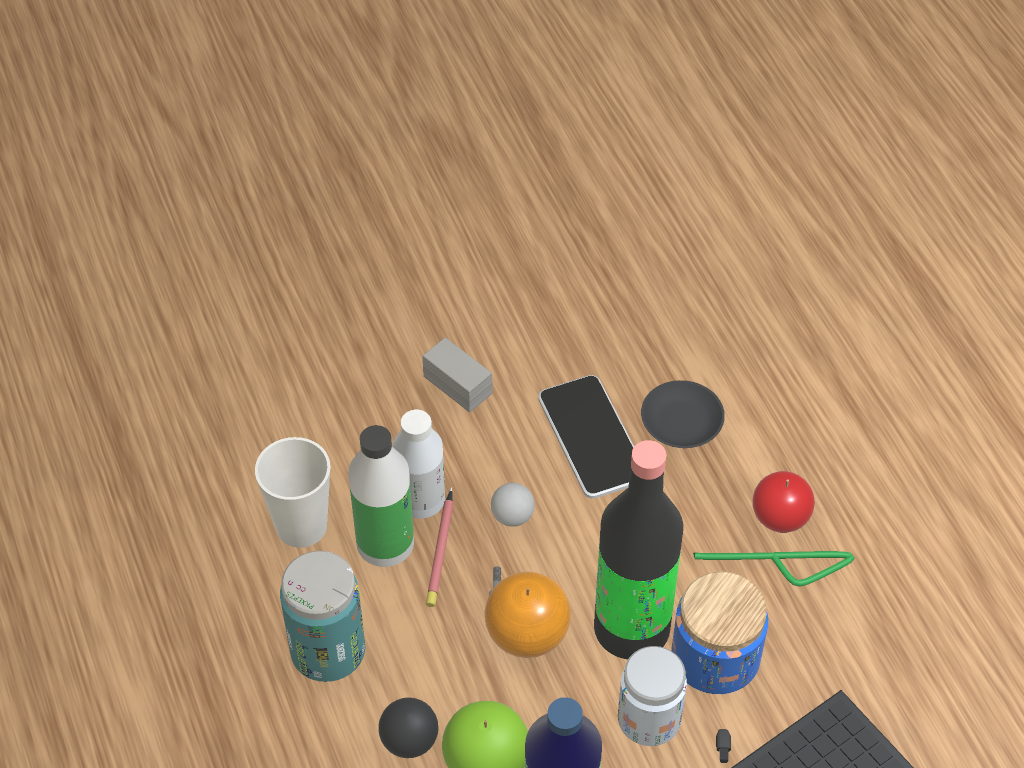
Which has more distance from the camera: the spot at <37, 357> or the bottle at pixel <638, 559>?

The spot at <37, 357>

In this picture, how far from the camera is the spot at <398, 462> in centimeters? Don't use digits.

One hundred ninety-two centimetres

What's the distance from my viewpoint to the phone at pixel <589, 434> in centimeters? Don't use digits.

Two hundred twelve centimetres

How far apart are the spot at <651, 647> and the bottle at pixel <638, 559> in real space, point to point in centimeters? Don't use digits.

Ten centimetres

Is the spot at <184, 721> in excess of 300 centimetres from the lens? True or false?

False

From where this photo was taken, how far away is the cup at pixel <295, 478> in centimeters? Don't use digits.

Two hundred three centimetres

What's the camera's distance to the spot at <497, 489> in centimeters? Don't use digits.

Two hundred four centimetres

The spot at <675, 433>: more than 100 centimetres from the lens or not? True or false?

True

